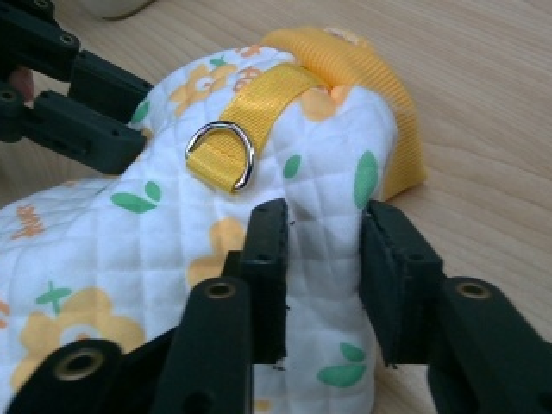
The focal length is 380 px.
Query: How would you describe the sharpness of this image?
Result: Slightly soft, with limited fine detail
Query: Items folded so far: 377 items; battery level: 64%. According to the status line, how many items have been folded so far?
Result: 377 items
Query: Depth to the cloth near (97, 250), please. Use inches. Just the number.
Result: 4.1
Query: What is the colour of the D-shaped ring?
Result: Silver
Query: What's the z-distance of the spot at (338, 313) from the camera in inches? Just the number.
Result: 3.8
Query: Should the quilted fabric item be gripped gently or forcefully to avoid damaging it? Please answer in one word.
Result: Gently
